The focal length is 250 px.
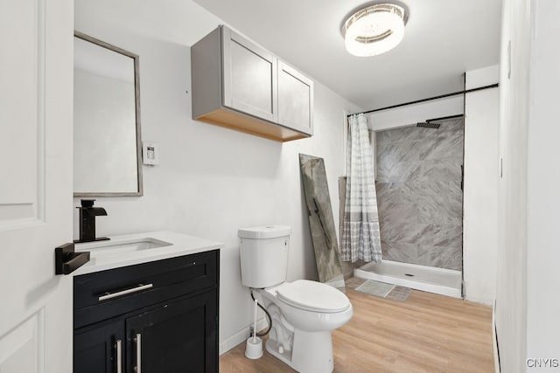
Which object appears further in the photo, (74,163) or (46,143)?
(74,163)

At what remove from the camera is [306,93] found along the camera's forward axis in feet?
6.93

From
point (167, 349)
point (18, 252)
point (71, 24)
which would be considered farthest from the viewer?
point (167, 349)

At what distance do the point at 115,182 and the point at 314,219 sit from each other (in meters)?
1.84

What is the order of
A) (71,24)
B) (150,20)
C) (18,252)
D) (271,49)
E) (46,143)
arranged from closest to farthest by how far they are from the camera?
(18,252), (46,143), (71,24), (150,20), (271,49)

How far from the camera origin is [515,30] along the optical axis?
33.6 inches

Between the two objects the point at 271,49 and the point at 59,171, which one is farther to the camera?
the point at 271,49

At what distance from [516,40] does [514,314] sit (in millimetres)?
836

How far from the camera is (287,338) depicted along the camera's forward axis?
173cm

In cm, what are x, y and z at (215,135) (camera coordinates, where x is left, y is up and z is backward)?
(45, 36, -179)

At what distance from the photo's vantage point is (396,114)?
3.46m

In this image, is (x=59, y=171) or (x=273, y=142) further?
(x=273, y=142)

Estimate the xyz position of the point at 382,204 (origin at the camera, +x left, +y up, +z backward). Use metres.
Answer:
(-1.59, -0.28, -3.93)

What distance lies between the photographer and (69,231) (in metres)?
0.61

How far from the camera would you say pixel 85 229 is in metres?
1.13

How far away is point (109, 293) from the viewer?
831 millimetres

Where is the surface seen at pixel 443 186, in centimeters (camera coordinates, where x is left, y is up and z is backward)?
(-222, 0, -345)

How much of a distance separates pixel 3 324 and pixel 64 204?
0.27 meters

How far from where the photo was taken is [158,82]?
150cm

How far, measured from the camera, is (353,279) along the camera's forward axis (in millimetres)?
3262

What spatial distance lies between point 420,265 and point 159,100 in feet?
12.4

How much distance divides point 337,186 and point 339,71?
1299 millimetres

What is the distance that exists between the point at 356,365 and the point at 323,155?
198 cm
